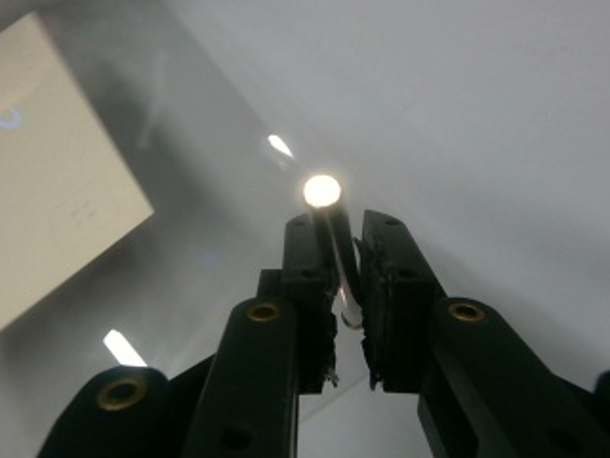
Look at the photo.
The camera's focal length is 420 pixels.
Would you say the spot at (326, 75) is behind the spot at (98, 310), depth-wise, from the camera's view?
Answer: yep
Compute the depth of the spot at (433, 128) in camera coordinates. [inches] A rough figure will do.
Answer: I'd estimate 8 in.
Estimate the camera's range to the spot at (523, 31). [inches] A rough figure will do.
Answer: Roughly 9 in from the viewpoint.
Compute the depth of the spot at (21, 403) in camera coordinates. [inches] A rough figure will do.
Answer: Roughly 8 in from the viewpoint.
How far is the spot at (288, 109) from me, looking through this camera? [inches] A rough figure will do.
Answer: Depth: 9 in.
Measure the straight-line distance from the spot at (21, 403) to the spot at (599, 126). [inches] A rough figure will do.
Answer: It comes to 12 in.
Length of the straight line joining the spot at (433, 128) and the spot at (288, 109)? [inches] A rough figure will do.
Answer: approx 3 in
